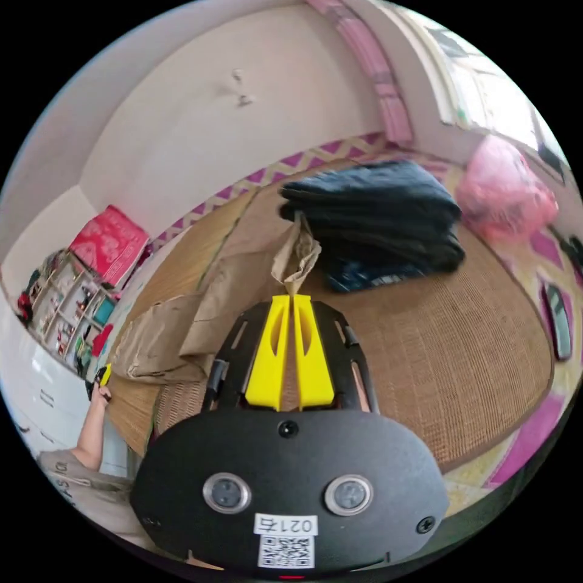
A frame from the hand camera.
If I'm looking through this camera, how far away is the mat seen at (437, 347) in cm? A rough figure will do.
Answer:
26 centimetres
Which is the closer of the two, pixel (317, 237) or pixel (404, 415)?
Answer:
pixel (404, 415)
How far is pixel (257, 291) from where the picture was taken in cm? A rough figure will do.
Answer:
55 centimetres
